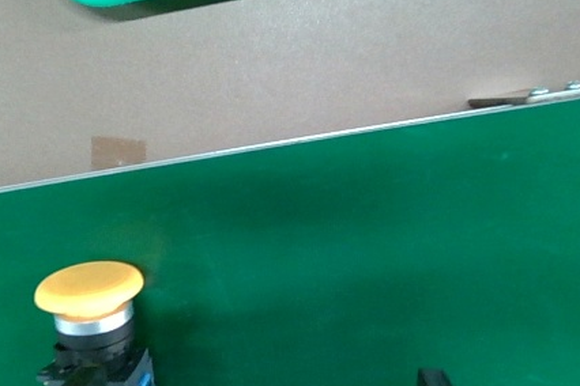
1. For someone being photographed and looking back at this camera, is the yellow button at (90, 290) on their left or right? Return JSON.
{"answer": "right"}
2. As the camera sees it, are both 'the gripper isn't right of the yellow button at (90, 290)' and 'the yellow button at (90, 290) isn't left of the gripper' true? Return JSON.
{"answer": "no"}
